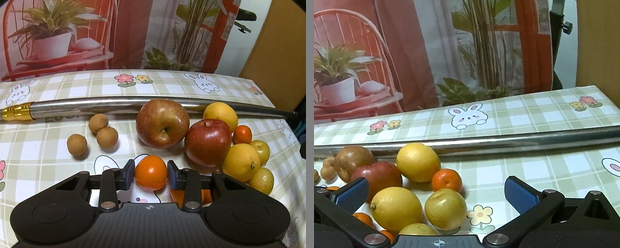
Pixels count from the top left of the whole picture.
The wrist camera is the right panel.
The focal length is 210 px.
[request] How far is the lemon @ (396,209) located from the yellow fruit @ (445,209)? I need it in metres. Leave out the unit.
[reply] 0.05
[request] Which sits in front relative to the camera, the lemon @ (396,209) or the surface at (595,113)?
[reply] lemon @ (396,209)
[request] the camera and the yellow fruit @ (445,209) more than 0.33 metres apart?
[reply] No
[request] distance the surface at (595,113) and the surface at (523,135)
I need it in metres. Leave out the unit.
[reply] 0.19
